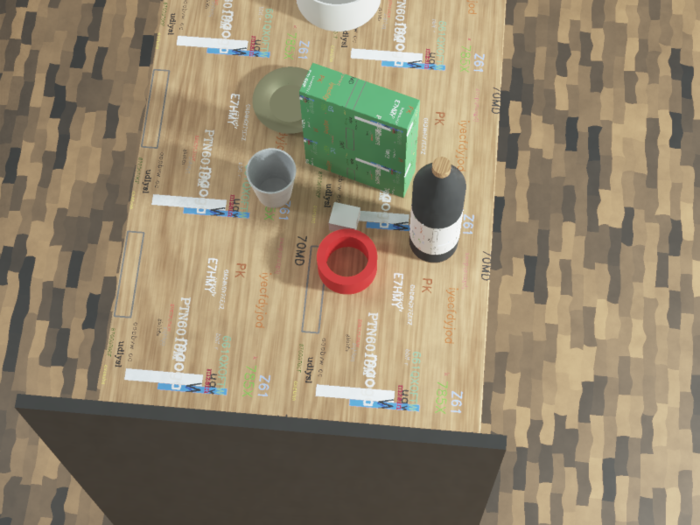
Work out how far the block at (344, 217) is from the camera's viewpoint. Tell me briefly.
Roughly 2.54 m from the viewpoint.

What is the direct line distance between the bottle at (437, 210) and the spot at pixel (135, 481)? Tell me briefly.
About 0.67 m, straight-line.

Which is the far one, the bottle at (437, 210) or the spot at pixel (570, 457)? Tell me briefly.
It would be the spot at pixel (570, 457).

